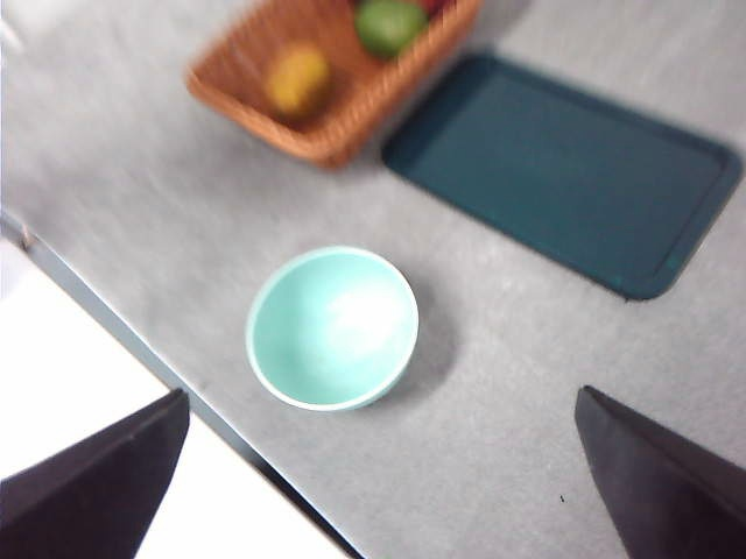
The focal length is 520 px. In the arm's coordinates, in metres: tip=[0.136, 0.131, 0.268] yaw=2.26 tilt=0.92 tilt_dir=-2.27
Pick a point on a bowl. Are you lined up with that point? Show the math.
Bowl: pixel (332, 323)
Where the gripper would land if lowered straight down: (469, 520)
Error right in the picture ≈ -0.094 m
Error up in the picture ≈ 0.140 m
Picture right, in the arm's axes = (cos(yaw), sin(yaw)) = (cos(2.26), sin(2.26)) = (-0.636, 0.772)
Picture up, in the arm's axes = (-sin(yaw), cos(yaw)) = (-0.772, -0.636)
Move = error right * picture right + error up * picture up = -0.094 * (-0.636, 0.772) + 0.140 * (-0.772, -0.636) = (-0.048, -0.162) m
Target = tip + move = (0.136, 0.131) + (-0.048, -0.162) = (0.088, -0.031) m
Length of the move = sqrt((-0.048)^2 + (-0.162)^2) = 0.169 m
Lined up (within 0.02 m)? 0.169 >= 0.02, so no
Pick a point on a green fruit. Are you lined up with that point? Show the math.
Green fruit: pixel (387, 23)
Where the gripper would land if lowered straight down: (469, 520)
Error right in the picture ≈ -0.039 m
Error up in the picture ≈ 0.408 m
Picture right, in the arm's axes = (cos(yaw), sin(yaw)) = (cos(2.26), sin(2.26)) = (-0.636, 0.772)
Picture up, in the arm's axes = (-sin(yaw), cos(yaw)) = (-0.772, -0.636)
Move = error right * picture right + error up * picture up = -0.039 * (-0.636, 0.772) + 0.408 * (-0.772, -0.636) = (-0.290, -0.290) m
Target = tip + move = (0.136, 0.131) + (-0.290, -0.290) = (-0.154, -0.159) m
Length of the move = sqrt((-0.290)^2 + (-0.290)^2) = 0.410 m
Lined up (within 0.02 m)? 0.410 >= 0.02, so no
